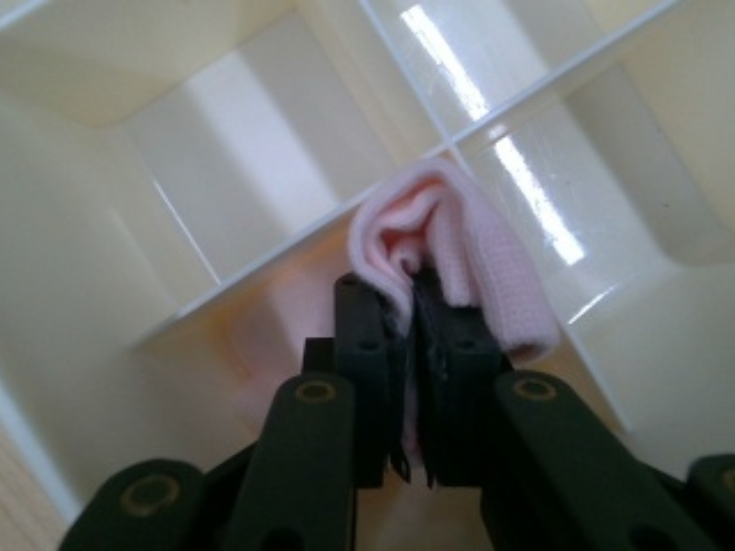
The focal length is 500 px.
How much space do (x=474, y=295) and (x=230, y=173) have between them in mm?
75

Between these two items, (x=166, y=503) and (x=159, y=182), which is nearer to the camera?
(x=166, y=503)

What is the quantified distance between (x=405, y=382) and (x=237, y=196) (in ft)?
0.232

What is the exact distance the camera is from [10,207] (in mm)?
75

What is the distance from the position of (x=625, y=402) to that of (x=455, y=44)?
103 mm

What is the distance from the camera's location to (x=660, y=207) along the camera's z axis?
0.429 feet

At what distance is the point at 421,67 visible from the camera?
12.9cm

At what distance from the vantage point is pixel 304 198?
0.128 metres

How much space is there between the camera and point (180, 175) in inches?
5.02

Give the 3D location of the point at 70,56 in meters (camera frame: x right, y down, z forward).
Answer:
(-0.058, -0.043, 0.095)

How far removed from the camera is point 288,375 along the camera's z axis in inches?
5.07

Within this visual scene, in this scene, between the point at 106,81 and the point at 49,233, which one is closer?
the point at 49,233

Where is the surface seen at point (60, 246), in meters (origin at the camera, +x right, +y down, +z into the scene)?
(-0.052, -0.005, 0.083)

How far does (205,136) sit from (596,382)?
0.119 metres

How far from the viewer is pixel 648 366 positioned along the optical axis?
0.426ft

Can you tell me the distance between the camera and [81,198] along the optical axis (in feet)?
0.328

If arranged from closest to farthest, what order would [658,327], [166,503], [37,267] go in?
[166,503]
[37,267]
[658,327]
